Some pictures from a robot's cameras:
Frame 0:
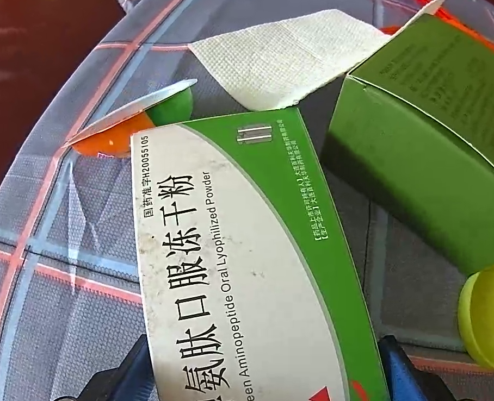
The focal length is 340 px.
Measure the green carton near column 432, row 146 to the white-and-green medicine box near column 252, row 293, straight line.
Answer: Roughly 82 mm in a straight line.
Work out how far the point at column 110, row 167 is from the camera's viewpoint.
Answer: It's about 164 mm away.
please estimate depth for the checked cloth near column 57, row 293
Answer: The camera is 132 mm from the checked cloth near column 57, row 293.
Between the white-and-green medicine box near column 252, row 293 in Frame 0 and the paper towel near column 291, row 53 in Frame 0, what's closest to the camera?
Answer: The white-and-green medicine box is closer to the camera.
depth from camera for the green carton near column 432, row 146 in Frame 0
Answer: Roughly 107 mm.
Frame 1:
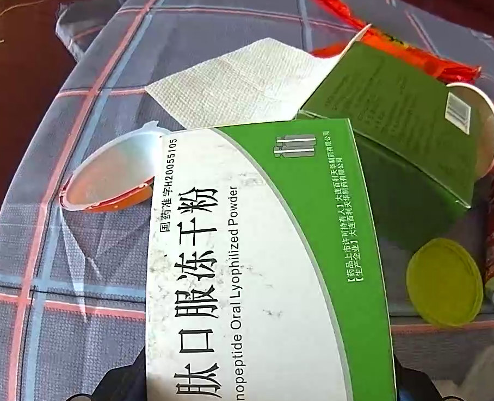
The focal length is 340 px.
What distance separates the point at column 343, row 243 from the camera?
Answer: Maybe 99 mm.
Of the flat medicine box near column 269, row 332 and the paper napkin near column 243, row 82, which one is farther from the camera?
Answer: The paper napkin is deeper.
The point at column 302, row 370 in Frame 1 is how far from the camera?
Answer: The depth is 82 mm.
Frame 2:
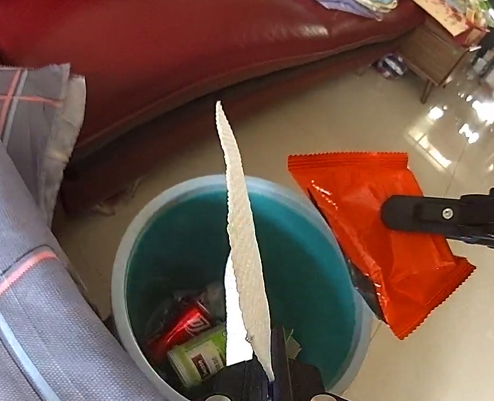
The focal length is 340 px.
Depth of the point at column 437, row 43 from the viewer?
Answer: Estimated at 1374 mm.
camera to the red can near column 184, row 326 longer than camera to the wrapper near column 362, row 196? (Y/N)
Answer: Y
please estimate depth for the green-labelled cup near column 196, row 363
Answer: 338 mm.
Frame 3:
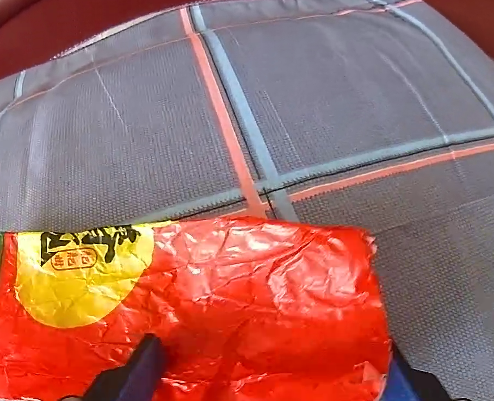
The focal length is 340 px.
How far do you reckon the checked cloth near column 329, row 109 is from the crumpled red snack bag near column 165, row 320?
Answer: Around 132 mm, point to point.
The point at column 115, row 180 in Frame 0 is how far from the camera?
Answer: That's 160 mm.
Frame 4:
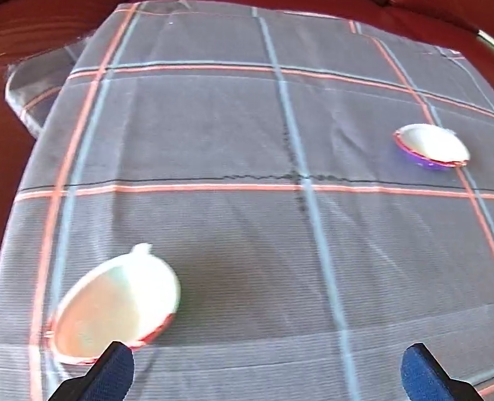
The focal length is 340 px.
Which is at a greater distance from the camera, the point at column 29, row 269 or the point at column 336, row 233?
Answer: Probably the point at column 336, row 233.
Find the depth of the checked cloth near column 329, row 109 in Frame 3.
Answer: The checked cloth near column 329, row 109 in Frame 3 sits about 171 mm away.
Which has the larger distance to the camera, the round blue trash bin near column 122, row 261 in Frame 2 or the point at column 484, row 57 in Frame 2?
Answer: It's the point at column 484, row 57 in Frame 2.
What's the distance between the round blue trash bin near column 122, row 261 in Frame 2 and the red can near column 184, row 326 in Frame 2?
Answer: It comes to 181 mm.
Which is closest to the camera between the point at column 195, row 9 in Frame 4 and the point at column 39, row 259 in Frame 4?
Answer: The point at column 39, row 259 in Frame 4, it seems.
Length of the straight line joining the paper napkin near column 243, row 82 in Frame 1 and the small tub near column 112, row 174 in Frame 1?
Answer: Best guess: 125 mm.
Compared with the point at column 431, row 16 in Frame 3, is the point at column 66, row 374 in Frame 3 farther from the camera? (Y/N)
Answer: N
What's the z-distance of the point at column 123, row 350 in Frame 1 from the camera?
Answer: I'd estimate 143 mm.
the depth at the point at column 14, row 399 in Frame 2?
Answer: Its depth is about 127 mm.
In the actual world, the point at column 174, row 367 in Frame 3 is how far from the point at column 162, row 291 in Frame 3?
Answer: That's roughly 29 mm.
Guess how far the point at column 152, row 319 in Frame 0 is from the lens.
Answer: Depth: 95 mm.
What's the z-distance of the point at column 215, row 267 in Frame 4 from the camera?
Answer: The point at column 215, row 267 in Frame 4 sits about 186 mm away.
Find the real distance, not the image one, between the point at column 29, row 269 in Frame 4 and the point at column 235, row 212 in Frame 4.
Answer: My estimate is 136 mm.
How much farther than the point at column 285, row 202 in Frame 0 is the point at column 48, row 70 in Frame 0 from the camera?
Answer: Estimated 144 mm.
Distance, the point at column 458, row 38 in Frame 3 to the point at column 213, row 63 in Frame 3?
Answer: Around 194 mm.
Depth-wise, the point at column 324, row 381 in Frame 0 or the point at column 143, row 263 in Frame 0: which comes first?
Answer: The point at column 324, row 381 in Frame 0 is nearer the lens.
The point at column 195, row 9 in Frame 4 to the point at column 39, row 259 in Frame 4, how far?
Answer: Estimated: 404 mm.
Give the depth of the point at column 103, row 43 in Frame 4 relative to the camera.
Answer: About 328 mm.
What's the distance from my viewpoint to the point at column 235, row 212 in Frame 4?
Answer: Somewhere near 211 mm.
